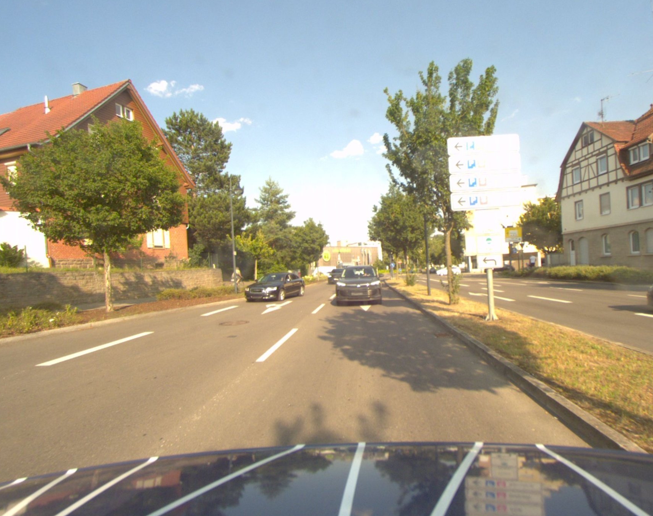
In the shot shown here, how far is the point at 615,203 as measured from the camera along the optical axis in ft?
73.7

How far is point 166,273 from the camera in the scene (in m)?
24.0

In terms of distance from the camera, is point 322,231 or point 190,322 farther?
point 322,231

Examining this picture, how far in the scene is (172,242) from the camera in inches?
1126

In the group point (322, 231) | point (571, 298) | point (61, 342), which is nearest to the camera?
point (61, 342)

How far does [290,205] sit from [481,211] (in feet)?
116

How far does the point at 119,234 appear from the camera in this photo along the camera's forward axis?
47.9 feet

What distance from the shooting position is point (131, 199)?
42.7ft

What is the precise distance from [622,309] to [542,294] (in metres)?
5.66

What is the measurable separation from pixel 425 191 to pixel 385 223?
12015 millimetres

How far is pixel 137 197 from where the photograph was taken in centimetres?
1333

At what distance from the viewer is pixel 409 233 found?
1996 centimetres

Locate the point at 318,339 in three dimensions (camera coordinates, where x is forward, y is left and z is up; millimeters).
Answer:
(8093, 129, -1911)

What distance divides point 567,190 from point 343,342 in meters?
29.6

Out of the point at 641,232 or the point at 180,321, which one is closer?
the point at 180,321

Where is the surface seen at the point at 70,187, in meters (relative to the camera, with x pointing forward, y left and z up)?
(11.64, 7.72, 2.12)

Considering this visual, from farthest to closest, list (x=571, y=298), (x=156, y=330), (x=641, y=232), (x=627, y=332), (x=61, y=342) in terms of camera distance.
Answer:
1. (x=641, y=232)
2. (x=571, y=298)
3. (x=156, y=330)
4. (x=61, y=342)
5. (x=627, y=332)

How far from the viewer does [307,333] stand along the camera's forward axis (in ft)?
29.2

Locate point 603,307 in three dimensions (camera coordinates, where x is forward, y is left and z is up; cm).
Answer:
(1057, -927, -165)

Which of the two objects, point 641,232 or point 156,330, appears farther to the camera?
point 641,232

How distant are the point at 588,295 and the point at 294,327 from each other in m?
13.4

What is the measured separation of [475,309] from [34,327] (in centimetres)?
1280

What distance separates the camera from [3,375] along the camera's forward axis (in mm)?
6593
